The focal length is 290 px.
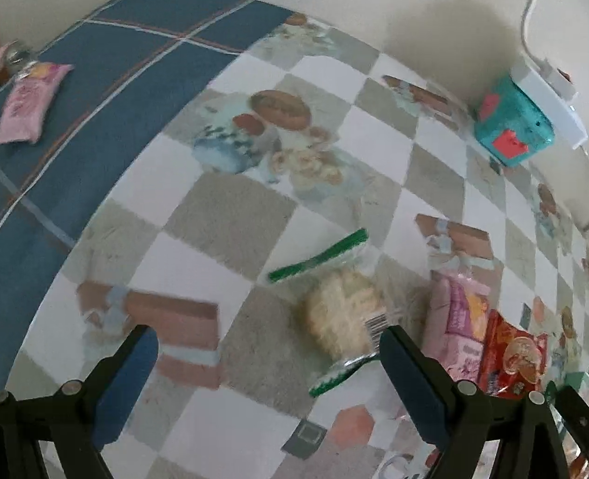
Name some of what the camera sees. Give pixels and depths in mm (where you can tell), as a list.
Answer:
- red snack pack [510,360]
- pink snack pack [456,316]: 152 mm

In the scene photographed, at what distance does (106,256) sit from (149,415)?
0.099 m

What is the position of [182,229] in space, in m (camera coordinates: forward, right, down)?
(0.166, -0.068, -0.006)

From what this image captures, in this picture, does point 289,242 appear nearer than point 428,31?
Yes

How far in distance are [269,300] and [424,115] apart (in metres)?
0.249

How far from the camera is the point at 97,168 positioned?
0.165 m

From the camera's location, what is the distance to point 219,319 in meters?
0.154

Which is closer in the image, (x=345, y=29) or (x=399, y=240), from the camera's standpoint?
(x=399, y=240)

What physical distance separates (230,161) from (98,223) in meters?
0.099

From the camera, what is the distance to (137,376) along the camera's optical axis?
0.262 feet

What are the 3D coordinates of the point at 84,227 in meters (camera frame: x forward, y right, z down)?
(0.150, -0.136, -0.009)

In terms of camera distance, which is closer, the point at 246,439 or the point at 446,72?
the point at 246,439

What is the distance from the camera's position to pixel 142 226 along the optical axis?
16.0 centimetres

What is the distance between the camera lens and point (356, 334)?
14.9 centimetres

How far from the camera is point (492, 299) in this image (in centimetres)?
20.5

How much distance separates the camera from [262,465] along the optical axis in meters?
0.129

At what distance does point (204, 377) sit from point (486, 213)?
0.280 meters

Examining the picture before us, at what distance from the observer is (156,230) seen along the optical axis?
0.161 meters
